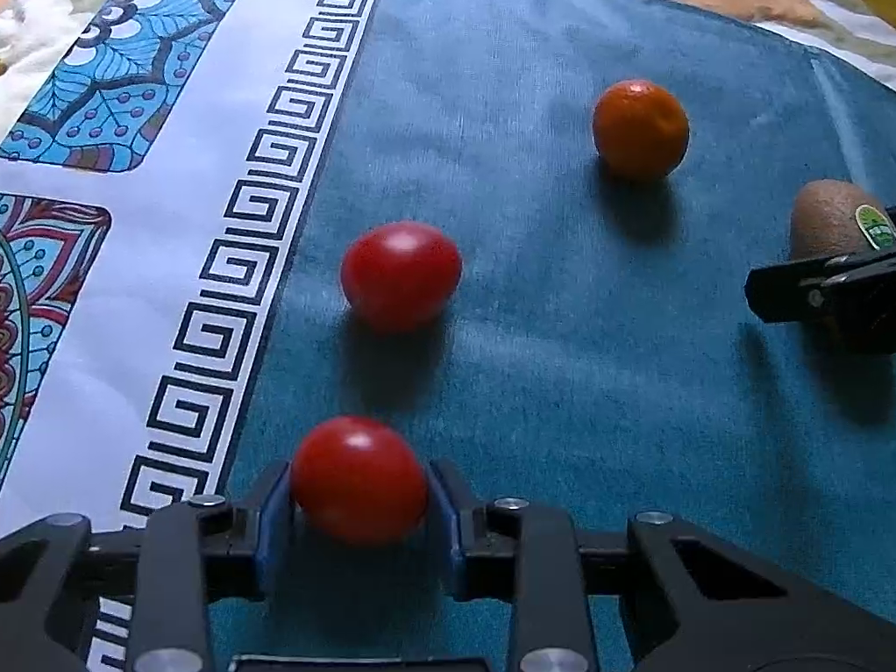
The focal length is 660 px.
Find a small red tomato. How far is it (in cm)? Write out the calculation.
Pixel: (360, 481)
Endpoints: (337, 538), (384, 426)
Size in pixels = √((384 - 337)² + (538 - 426)²) = 121 px
Actual size ≈ 2.7 cm
Depth = focal length × actual size / size in pixels = 660 × 2.7 / 121 = 14.7 cm
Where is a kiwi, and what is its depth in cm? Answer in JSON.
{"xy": [834, 231], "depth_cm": 17.8}
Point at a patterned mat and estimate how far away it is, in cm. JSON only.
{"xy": [233, 90], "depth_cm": 24.0}
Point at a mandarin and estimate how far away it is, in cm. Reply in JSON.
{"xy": [641, 130], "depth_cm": 20.3}
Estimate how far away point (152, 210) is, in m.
0.212
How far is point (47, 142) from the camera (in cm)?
22.6
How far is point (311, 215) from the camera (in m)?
0.212
